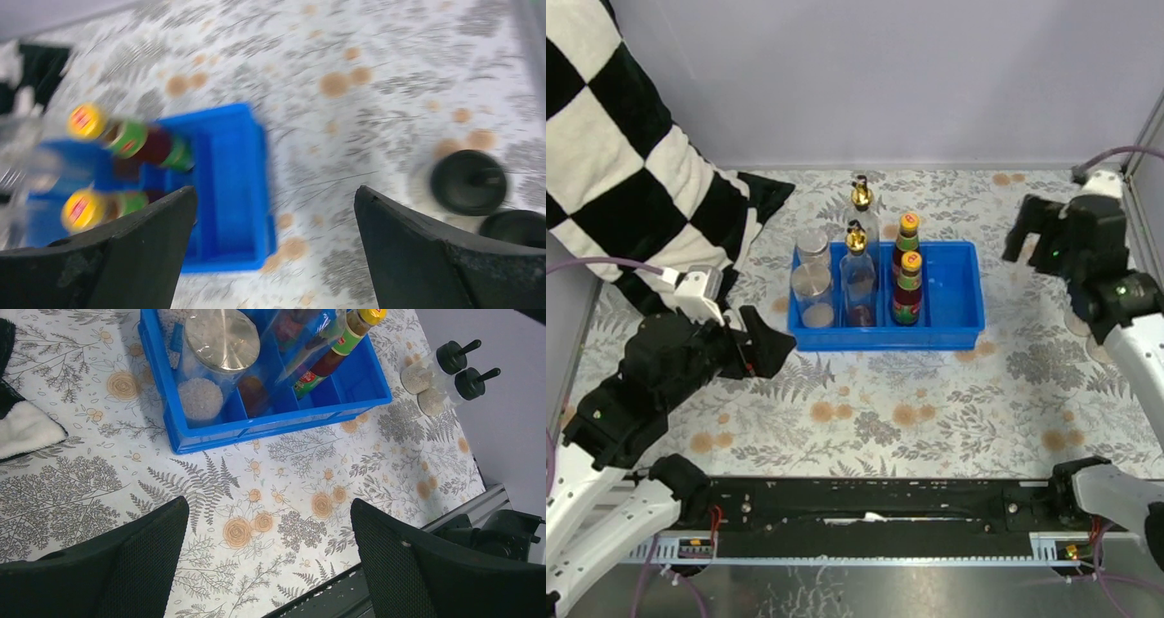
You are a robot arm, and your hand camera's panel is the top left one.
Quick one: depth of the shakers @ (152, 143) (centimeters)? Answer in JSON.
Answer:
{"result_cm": 32.1}
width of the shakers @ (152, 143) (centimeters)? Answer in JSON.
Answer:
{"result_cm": 4.4}
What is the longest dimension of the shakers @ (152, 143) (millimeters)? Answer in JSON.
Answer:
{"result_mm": 157}
